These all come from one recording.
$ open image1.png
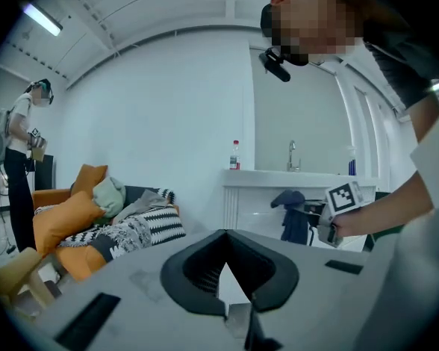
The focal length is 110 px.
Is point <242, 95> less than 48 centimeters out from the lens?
No.
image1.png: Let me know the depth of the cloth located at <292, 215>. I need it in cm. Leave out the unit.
30.2
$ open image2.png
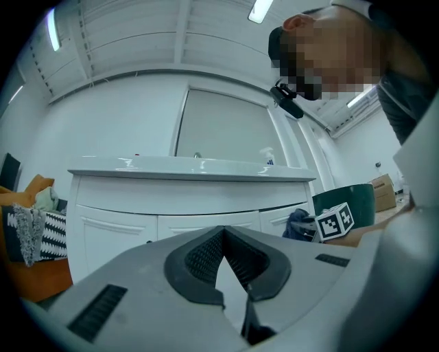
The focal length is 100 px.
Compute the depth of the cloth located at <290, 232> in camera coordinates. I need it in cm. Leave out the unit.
29.0
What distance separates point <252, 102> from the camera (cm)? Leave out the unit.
172.4
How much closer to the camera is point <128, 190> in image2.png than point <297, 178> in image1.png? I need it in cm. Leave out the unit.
10.5
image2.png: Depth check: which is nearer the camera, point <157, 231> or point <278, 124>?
point <157, 231>
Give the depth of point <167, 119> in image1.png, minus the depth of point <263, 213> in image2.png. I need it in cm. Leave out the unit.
55.0
